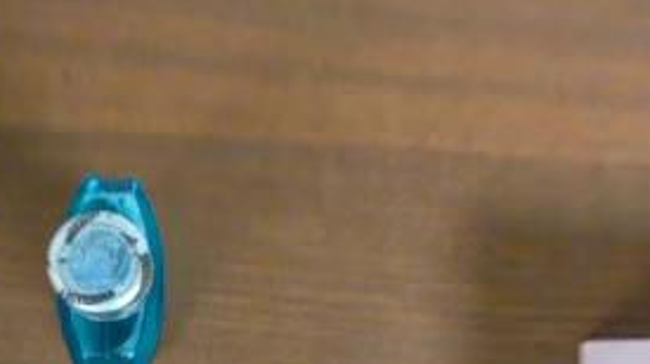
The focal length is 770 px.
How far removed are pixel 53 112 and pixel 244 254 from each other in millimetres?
131

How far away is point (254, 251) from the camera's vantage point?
16.26 inches

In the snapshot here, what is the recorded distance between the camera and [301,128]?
435 mm

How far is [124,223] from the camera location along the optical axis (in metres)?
0.23

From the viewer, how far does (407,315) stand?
42.2 cm

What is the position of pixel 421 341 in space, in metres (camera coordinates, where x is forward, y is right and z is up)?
(0.420, 0.051, -0.086)

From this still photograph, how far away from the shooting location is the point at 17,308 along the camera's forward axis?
0.38 metres

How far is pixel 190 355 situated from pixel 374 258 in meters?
0.11

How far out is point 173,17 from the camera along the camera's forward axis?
1.430 ft

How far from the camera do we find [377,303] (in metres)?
0.42

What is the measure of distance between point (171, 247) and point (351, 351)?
111mm

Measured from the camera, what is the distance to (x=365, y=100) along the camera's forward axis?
1.465 ft

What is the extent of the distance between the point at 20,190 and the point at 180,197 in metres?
0.09

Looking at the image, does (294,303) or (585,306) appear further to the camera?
(585,306)

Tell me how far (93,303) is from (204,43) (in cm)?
24.0

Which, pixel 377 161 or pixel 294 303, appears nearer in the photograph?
pixel 294 303

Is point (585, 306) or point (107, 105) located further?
point (585, 306)

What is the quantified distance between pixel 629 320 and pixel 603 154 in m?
0.09

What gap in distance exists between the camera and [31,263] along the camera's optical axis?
1.270 ft

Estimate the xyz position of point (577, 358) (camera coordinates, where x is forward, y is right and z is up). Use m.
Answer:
(0.435, 0.135, -0.096)

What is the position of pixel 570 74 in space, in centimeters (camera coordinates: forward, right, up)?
(47.6, 13.7, 6.0)
